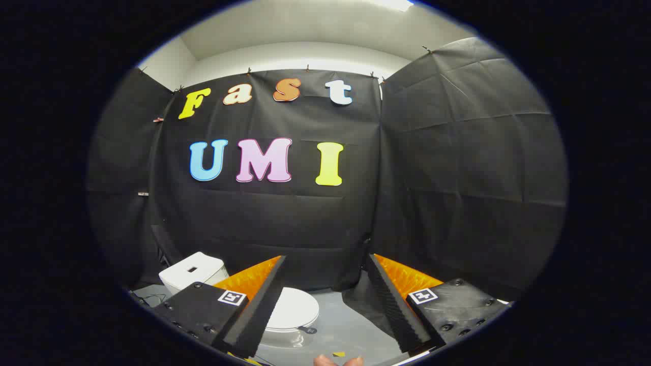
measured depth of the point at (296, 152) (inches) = 39.5
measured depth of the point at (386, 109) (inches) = 40.7
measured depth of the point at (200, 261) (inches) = 22.6
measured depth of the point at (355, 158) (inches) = 41.9
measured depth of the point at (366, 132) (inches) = 42.4
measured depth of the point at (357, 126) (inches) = 42.0
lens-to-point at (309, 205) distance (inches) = 39.5
